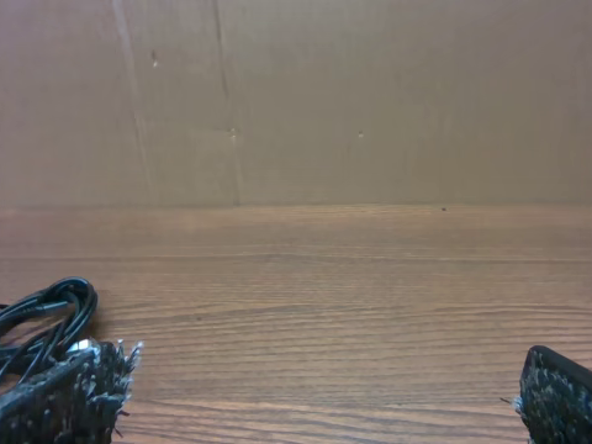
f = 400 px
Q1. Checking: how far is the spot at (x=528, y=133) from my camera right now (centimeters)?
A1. 55.2 centimeters

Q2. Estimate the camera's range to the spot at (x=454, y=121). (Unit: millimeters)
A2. 560 millimeters

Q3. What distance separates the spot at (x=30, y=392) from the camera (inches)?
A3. 2.8 inches

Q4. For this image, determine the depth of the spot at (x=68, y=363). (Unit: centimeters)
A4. 8.2 centimeters

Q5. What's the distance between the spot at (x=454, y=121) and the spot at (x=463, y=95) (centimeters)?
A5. 3.7 centimeters

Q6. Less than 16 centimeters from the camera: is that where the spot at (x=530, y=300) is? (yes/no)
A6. no

